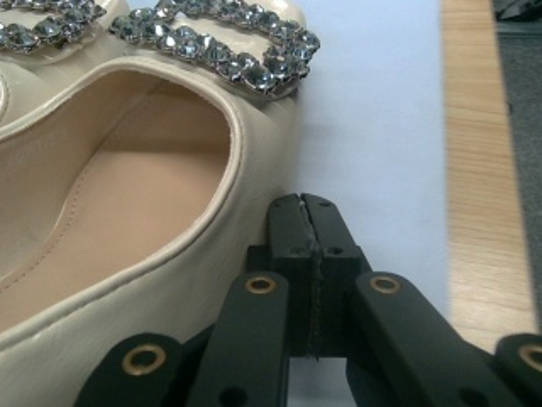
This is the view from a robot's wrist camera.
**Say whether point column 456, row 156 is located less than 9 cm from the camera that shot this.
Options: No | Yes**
No

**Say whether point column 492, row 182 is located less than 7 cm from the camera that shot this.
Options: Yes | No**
No

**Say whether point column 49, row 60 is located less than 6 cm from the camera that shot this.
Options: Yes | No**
No

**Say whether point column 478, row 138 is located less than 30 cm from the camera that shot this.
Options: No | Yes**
Yes

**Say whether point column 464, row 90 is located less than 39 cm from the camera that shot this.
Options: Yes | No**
Yes

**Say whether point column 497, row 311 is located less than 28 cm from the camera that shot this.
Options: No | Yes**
Yes

